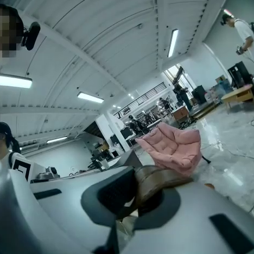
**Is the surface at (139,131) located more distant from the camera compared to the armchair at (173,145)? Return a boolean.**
True

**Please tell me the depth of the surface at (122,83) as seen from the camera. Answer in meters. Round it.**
About 3.14 meters

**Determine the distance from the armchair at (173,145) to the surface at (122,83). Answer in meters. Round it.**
About 3.02 meters

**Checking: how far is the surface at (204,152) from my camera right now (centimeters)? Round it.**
About 105 centimeters

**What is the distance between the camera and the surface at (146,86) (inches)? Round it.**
About 198 inches

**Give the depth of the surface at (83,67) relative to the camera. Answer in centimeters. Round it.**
About 156 centimeters

